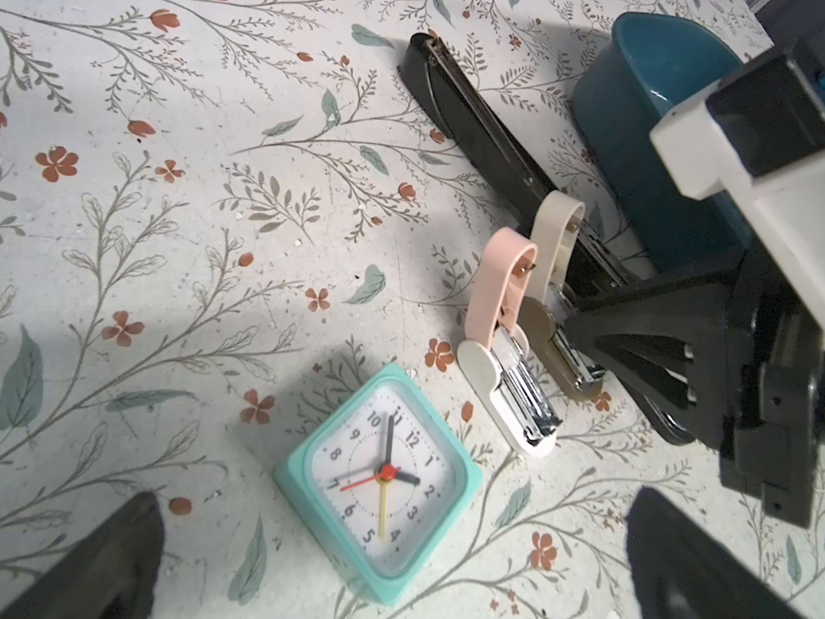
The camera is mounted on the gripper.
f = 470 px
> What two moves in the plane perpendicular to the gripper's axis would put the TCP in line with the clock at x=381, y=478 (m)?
Left 0.003 m, down 0.070 m.
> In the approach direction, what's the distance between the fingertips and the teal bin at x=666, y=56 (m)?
About 0.374 m.
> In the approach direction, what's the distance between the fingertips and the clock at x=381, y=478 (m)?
About 0.065 m.
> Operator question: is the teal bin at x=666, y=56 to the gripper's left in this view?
Nope
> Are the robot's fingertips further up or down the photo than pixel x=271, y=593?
Up.
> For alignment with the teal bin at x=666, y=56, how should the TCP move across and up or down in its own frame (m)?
Right 0.243 m, up 0.042 m.
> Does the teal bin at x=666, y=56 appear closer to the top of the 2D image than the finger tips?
Yep.
